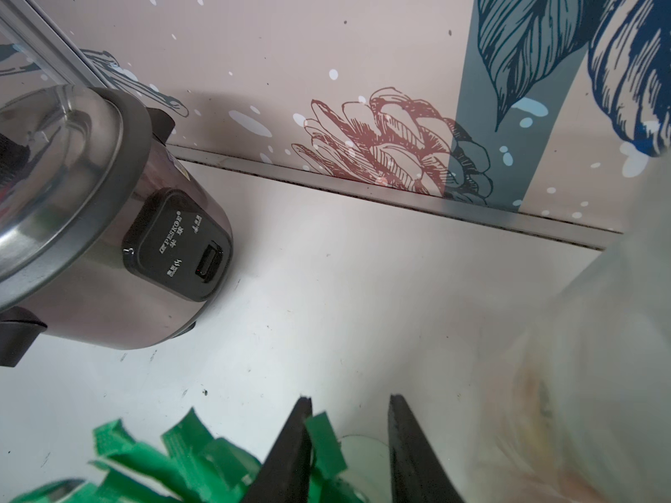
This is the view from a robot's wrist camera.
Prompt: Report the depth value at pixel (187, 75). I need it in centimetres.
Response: It's 38.1 centimetres away.

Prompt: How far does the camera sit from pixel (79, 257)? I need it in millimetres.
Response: Roughly 190 millimetres.

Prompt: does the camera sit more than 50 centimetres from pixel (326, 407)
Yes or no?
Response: no

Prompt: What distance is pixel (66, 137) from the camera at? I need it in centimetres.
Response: Estimated at 20.7 centimetres.

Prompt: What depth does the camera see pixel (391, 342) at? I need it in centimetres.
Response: Estimated at 28.1 centimetres.

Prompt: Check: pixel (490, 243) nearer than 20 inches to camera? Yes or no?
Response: yes

